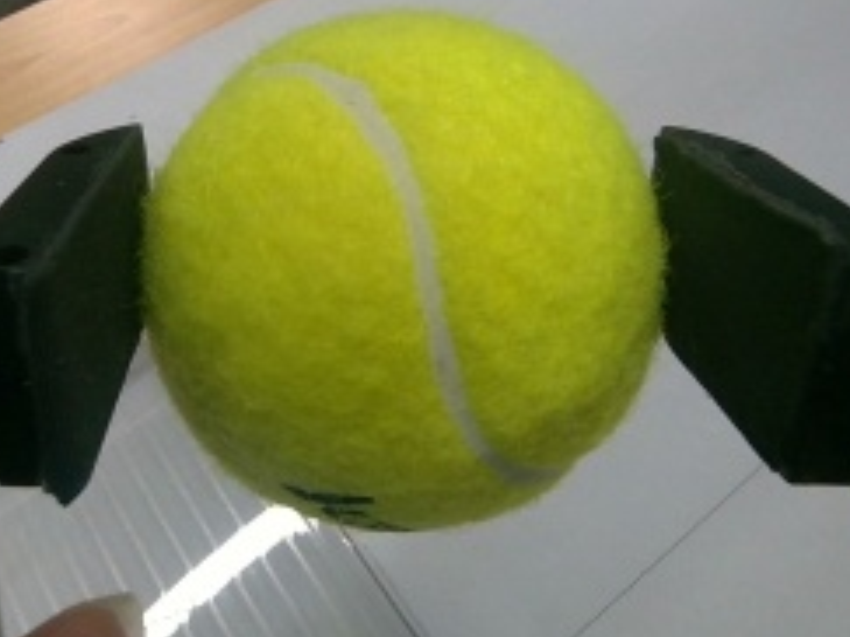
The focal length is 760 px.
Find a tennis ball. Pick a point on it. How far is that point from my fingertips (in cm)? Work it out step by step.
Where the fingertips would meet: at (383, 212), depth ~ 10.8 cm
Tennis ball: at (404, 243), depth ~ 6.4 cm
Forward = object depth - fingertip depth = 6.4 - 10.8 = -4.4 cm
Right of the fingertips ~ 0.0 cm
Down from the fingertips ~ 0.4 cm
Total distance = sqrt(forward**2 + right**2 + down**2) = sqrt((-4.4)**2 + 0.0**2 + 0.4**2) = 4.4 cm
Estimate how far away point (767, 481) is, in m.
0.257
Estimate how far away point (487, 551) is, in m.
0.246
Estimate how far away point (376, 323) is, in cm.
6.5
